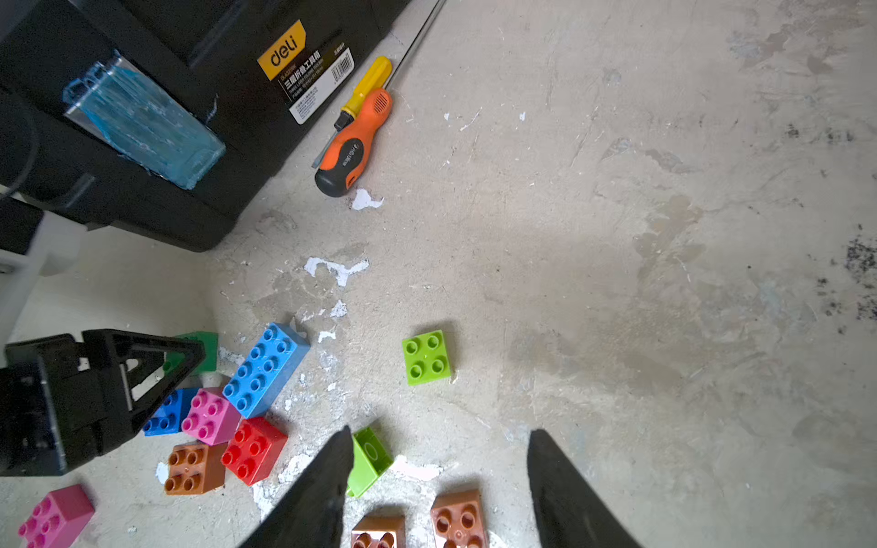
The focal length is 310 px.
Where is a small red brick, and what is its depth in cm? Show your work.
Position in the image: (253, 449)
Endpoints: (232, 439), (275, 462)
Span in pixels = √((275 − 232)² + (462 − 439)²) = 49 px
True span ≈ 3.5 cm
Distance = focal length × true span ÷ span in pixels = 310 × 3.5 ÷ 49 = 22.1 cm
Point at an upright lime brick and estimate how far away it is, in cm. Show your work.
Position in the image: (426, 356)
Endpoints: (404, 362), (447, 353)
Span in pixels = √((447 − 404)² + (362 − 353)²) = 44 px
True span ≈ 3.2 cm
Distance = focal length × true span ÷ span in pixels = 310 × 3.2 ÷ 44 = 22.5 cm
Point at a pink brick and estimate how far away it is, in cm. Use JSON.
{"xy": [208, 415], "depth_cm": 24.0}
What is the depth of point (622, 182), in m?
0.253
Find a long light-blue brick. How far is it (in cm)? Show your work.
Position in the image: (265, 368)
Endpoints: (248, 356), (286, 383)
Span in pixels = √((286 − 248)² + (383 − 356)²) = 47 px
True span ≈ 3.6 cm
Distance = focal length × true span ÷ span in pixels = 310 × 3.6 ÷ 47 = 23.7 cm
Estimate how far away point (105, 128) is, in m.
0.190
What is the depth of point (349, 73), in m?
0.324
